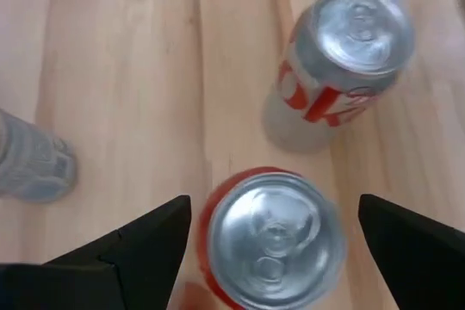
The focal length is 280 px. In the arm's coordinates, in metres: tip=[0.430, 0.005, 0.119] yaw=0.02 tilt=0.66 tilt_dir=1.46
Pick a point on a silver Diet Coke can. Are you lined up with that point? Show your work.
Silver Diet Coke can: pixel (349, 52)
Where the gripper would land if it went straight down: (277, 205)
Gap right in the picture ≈ 0.038 m
Gap up in the picture ≈ 0.076 m
Picture right, in the arm's axes = (cos(yaw), sin(yaw)) = (cos(0.02), sin(0.02)) = (1.000, 0.020)
Picture up, in the arm's axes = (-sin(yaw), cos(yaw)) = (-0.020, 1.000)
Move = gap right × picture right + gap up × picture up = 0.038 × (1.000, 0.020) + 0.076 × (-0.020, 1.000) = (0.036, 0.077) m
Goal = tip + move = (0.430, 0.005) + (0.036, 0.077) = (0.466, 0.082) m
Length of the move = √(0.036² + 0.077²) = 0.085 m
Lined up (within 0.02 m)? 0.085 ≥ 0.02, so no
